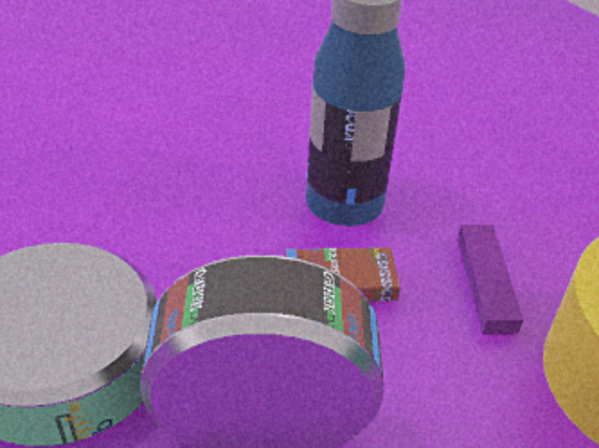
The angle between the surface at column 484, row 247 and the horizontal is 0 deg.
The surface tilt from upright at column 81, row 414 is 0 deg.
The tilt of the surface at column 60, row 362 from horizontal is 0 deg.
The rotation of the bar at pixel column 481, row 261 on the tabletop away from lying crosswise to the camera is 88 deg.
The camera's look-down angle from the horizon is 41 deg.
